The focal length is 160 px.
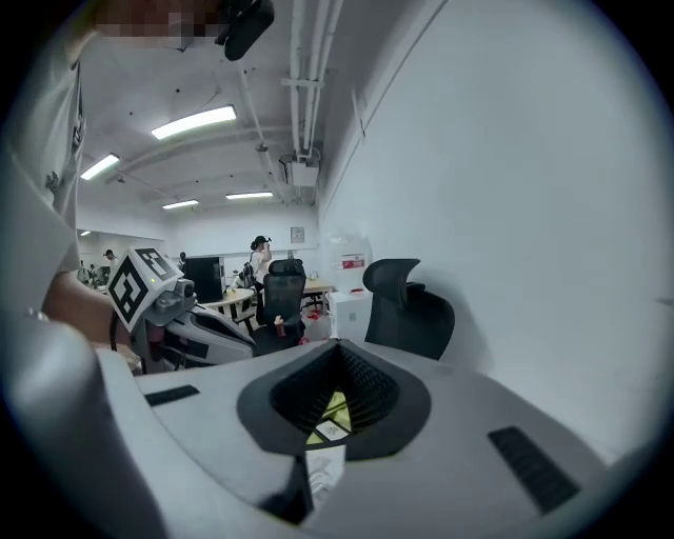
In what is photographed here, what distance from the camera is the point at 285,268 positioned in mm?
1698

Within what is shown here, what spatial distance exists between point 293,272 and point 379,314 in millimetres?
1147

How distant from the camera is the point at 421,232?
635mm

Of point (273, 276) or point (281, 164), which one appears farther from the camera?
point (281, 164)

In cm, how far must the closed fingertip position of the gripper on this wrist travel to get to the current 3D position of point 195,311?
19.3

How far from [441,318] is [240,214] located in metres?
6.04

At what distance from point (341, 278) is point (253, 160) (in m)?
3.78

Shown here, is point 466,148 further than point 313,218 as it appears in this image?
No

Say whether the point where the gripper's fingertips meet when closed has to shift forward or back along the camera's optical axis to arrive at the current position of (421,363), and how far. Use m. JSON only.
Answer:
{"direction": "back", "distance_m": 0.040}

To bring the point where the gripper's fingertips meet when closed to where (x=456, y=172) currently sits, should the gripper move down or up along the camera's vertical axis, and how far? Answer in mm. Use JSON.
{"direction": "up", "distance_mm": 361}

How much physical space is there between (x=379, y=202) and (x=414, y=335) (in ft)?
2.68

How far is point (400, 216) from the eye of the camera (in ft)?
2.56

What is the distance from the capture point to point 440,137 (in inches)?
16.96

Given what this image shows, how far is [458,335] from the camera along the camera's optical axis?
452 millimetres

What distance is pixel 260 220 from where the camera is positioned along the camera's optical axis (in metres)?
5.00

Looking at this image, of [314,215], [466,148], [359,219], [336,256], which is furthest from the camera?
[314,215]

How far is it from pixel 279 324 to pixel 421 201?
60.24 inches

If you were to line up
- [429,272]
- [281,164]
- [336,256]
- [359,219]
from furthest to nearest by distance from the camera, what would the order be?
[281,164]
[359,219]
[336,256]
[429,272]

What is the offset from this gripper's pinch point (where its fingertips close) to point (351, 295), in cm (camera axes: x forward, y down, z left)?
(109.6, 17.8, -9.6)

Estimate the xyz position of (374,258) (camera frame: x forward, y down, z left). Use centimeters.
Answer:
(114.3, -4.9, -25.4)

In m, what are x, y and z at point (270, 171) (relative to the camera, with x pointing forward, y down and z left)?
(3.647, -2.480, 1.827)

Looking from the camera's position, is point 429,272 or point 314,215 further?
point 314,215

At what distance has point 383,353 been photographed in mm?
87

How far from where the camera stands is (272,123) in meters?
2.14

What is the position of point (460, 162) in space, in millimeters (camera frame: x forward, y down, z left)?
(385, -330, -390)

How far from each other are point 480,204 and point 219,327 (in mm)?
653

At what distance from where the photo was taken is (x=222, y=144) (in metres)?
2.17
